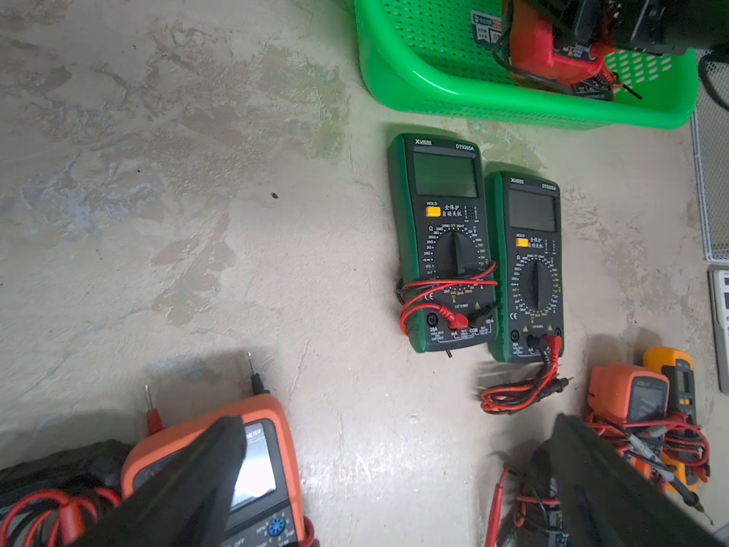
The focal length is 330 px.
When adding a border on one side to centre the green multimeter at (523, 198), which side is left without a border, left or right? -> Left
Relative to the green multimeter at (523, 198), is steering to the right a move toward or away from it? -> Toward
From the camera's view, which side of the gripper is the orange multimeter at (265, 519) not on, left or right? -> Right
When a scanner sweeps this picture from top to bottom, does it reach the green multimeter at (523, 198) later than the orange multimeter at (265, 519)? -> No
